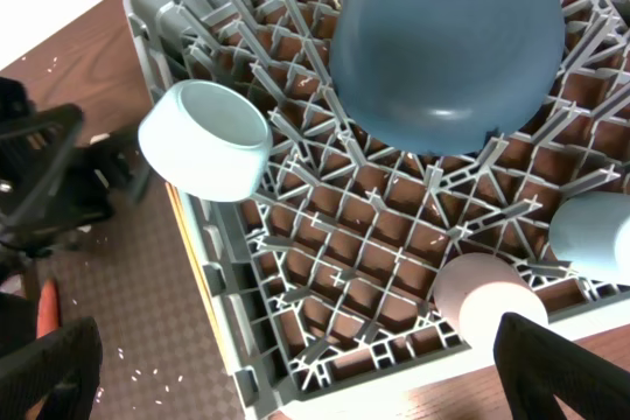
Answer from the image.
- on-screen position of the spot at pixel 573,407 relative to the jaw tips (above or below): below
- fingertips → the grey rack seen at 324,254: 30.9 cm
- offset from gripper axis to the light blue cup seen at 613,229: right: 20.7 cm; down: 4.6 cm
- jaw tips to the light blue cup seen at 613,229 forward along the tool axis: 15.1 cm
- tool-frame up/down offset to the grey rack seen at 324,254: down: 14.1 cm
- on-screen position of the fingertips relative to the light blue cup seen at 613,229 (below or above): below
